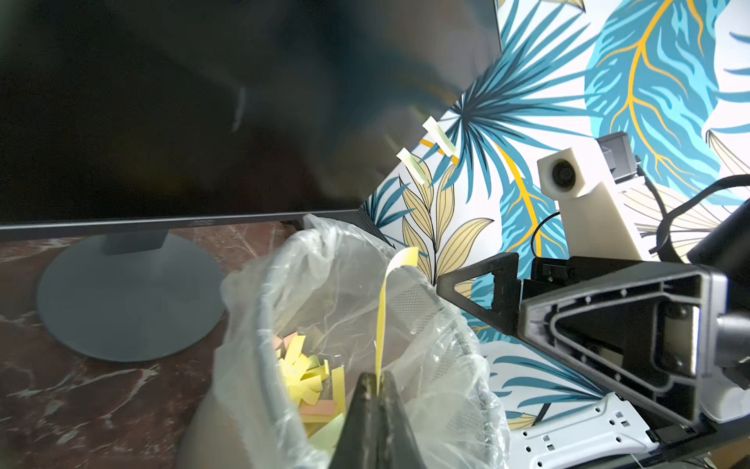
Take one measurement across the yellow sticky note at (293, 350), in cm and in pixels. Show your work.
Actual size ≈ 4.1 cm
Opposite edges: (290, 364), (298, 335)
Size in pixels = sqrt((298 - 290)^2 + (364 - 335)^2) = 30 px
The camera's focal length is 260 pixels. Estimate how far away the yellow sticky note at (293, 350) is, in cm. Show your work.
Distance from the camera = focal length * actual size / size in pixels = 260 * 4.1 / 30 = 35.5 cm
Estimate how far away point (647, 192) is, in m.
0.52
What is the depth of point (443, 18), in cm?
27.2
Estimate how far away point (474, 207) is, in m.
0.69
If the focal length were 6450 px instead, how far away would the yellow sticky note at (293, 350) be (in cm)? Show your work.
Distance from the camera = focal length * actual size / size in pixels = 6450 * 4.1 / 30 = 881.5 cm
